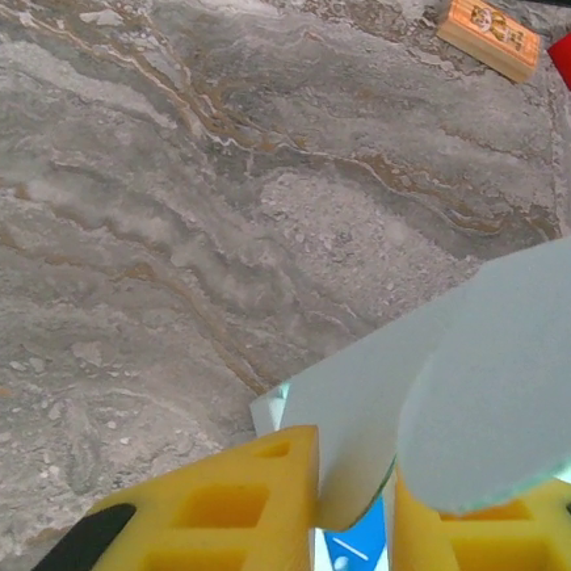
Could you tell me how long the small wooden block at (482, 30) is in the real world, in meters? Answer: ~0.060 m
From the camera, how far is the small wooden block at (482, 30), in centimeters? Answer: ~28.7 cm
